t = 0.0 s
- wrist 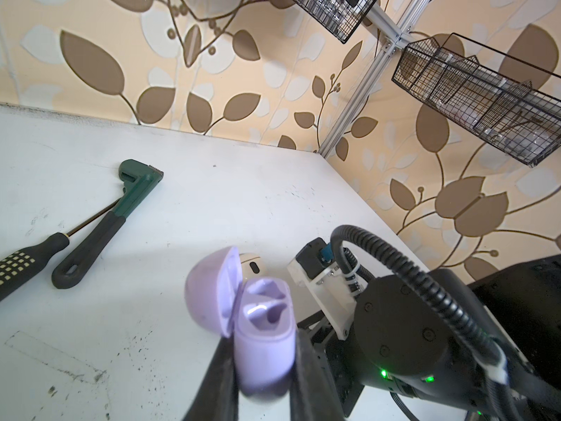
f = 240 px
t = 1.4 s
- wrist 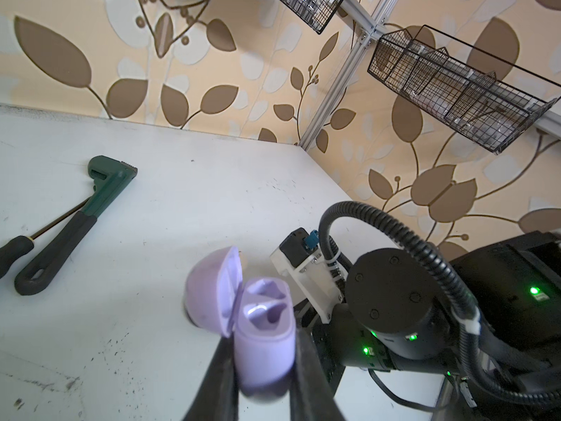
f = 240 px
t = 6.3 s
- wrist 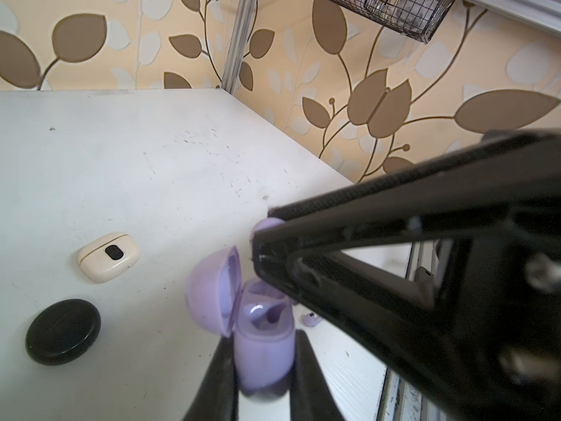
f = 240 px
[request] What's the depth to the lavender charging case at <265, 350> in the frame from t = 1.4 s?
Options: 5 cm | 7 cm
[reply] 7 cm
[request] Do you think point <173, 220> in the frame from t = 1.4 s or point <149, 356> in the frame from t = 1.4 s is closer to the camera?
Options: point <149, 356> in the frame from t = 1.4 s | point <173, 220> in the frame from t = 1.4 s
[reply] point <149, 356> in the frame from t = 1.4 s
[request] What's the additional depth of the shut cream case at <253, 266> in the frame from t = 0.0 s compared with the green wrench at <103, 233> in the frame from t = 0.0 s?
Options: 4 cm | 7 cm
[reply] 7 cm
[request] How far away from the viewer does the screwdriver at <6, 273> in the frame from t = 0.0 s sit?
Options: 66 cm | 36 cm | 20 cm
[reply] 20 cm
